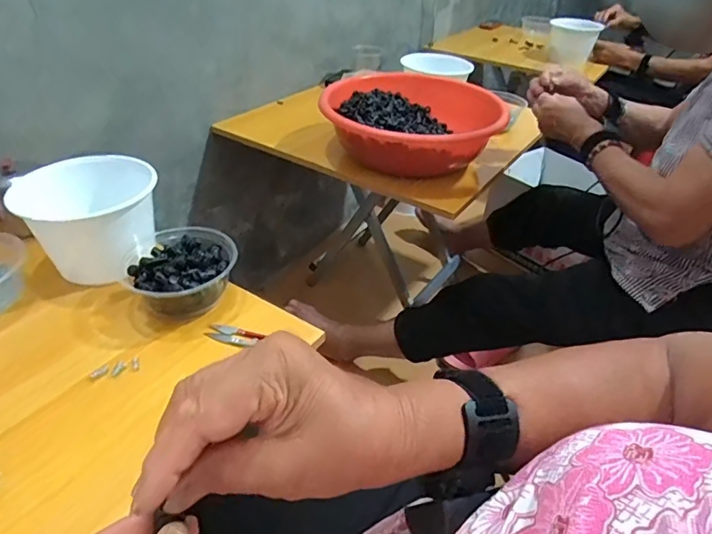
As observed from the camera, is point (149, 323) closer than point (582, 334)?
Yes

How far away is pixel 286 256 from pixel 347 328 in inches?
17.58

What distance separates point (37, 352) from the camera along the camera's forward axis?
0.565m

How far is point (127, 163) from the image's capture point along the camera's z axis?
66.7cm

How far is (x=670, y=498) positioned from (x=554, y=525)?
0.046 meters

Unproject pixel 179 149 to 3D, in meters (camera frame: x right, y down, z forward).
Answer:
(-0.358, -0.238, 1.015)

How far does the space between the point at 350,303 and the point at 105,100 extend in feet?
2.757

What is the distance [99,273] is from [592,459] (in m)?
0.627

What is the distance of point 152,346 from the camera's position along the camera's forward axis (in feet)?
1.863

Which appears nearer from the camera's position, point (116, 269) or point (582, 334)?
point (116, 269)

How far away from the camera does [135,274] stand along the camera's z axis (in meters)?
0.594

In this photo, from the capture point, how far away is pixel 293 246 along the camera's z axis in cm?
149.4

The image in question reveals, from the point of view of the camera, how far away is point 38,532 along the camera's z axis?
16.02 inches

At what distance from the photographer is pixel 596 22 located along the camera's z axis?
152.0 cm

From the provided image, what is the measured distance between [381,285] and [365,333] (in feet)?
1.370

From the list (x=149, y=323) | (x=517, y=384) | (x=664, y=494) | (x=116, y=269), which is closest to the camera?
(x=664, y=494)

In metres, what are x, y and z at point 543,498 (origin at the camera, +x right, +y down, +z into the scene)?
(0.085, 0.105, 0.223)

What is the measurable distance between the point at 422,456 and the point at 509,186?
1.293 metres

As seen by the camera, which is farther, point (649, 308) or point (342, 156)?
point (342, 156)

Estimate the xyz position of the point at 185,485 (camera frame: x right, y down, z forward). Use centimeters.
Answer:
(-7.9, 10.2, 23.4)

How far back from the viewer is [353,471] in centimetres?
24.0

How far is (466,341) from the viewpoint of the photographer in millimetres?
1008

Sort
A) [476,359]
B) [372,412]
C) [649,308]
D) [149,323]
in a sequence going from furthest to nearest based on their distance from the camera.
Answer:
1. [476,359]
2. [649,308]
3. [149,323]
4. [372,412]
